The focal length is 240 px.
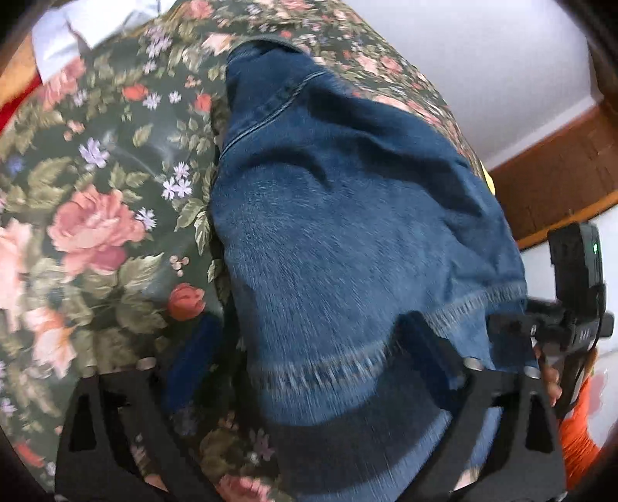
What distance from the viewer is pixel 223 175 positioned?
13.4 cm

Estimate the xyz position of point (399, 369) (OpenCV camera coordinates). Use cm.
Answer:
(4.1, 5.5, 9.2)

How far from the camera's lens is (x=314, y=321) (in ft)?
0.312

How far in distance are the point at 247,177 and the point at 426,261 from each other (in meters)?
0.110

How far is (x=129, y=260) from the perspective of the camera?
113 mm

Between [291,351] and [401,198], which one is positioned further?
[401,198]

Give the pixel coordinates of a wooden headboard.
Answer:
[560,178]

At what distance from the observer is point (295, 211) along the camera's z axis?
0.115m

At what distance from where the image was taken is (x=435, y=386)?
2.59 inches

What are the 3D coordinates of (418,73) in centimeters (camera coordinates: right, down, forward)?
(28.2, -45.4, 44.0)

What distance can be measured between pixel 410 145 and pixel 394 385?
122 mm

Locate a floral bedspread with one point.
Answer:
[97,216]

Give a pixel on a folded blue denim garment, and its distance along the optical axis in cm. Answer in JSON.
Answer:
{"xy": [348, 239], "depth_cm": 10.9}

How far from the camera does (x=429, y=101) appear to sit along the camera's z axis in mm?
386

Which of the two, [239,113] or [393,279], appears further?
[239,113]

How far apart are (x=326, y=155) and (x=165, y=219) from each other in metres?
0.110

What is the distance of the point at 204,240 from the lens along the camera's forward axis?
0.503 ft

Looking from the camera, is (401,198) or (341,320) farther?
(401,198)

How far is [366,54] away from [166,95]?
17.49 inches

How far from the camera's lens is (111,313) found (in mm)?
97
